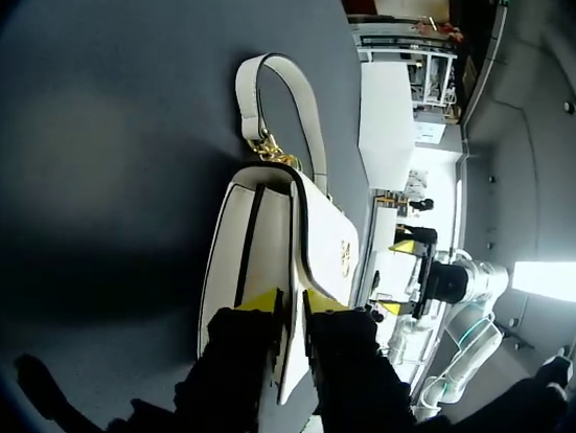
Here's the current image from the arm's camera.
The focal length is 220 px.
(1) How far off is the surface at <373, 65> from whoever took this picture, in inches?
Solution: Depth: 21.3 inches.
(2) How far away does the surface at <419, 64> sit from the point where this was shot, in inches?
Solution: It's 91.7 inches away.
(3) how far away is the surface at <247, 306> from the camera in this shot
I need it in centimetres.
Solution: About 9.1 centimetres from the camera.
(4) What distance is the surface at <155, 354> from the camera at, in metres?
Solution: The surface at <155, 354> sits about 0.090 metres away.
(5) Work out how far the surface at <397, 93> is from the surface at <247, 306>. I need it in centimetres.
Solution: About 64.5 centimetres, straight-line.
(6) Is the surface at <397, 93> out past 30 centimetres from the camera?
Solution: yep
